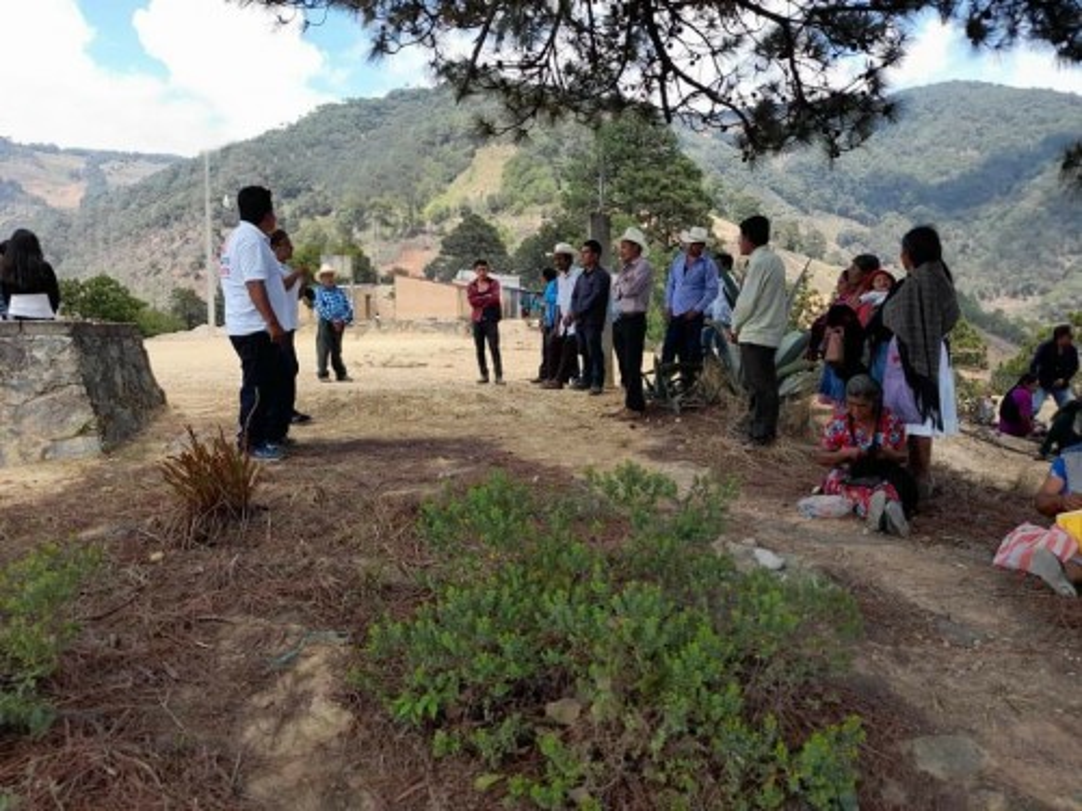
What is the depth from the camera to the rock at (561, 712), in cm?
210.2
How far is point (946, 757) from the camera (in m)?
2.150
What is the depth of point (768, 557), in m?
3.119
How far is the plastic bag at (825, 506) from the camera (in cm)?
397.9
